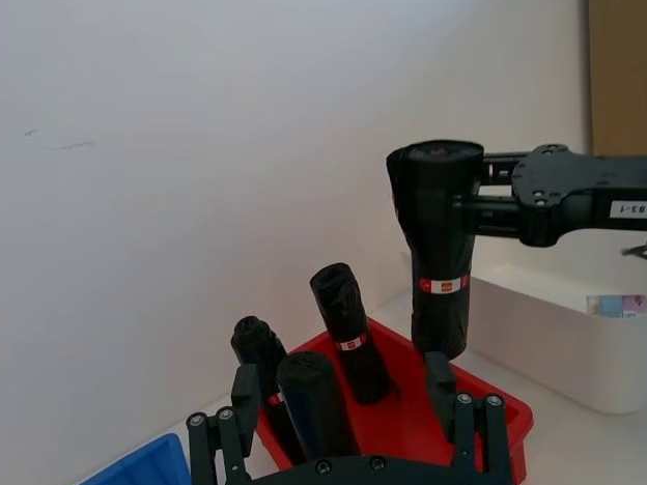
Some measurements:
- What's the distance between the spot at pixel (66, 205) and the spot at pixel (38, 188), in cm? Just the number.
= 2.9
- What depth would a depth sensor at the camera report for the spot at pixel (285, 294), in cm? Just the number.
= 55.5
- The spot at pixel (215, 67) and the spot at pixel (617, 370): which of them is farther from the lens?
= spot at pixel (215, 67)
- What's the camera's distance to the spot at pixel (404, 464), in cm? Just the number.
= 12.1
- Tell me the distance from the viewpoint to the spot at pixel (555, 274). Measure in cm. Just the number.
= 55.5
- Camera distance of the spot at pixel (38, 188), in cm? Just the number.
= 40.3
